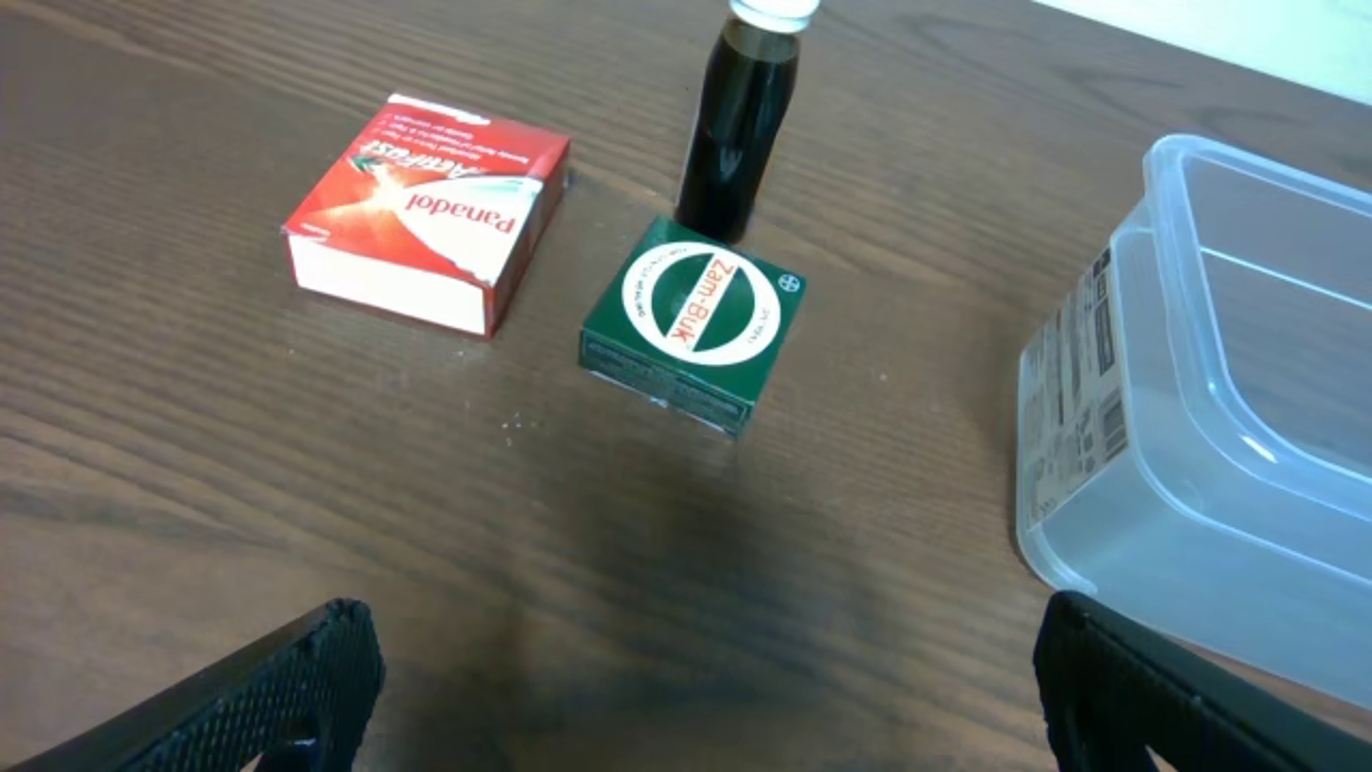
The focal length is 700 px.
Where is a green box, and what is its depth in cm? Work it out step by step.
Position in the image: (689, 322)
Edges: (609, 285), (775, 360)
Apparent size = √((775 - 609)² + (360 - 285)²) = 182 px
Actual size ≈ 6.2 cm
Depth = focal length × actual size / apparent size = 700 × 6.2 / 182 = 23.8 cm
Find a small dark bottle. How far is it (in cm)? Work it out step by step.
Position in the image: (751, 76)
Edges: (702, 101), (778, 123)
Apparent size = √((778 - 702)² + (123 - 101)²) = 79 px
Actual size ≈ 2.9 cm
Depth = focal length × actual size / apparent size = 700 × 2.9 / 79 = 25.7 cm
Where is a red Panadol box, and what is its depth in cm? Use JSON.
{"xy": [416, 224], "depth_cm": 23.4}
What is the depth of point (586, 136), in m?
0.322
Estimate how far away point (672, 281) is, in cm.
24.6
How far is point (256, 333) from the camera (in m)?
0.231
